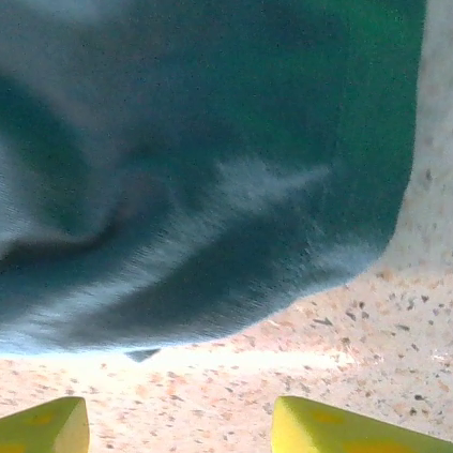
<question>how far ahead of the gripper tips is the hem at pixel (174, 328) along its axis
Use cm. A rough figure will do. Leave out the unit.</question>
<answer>3</answer>
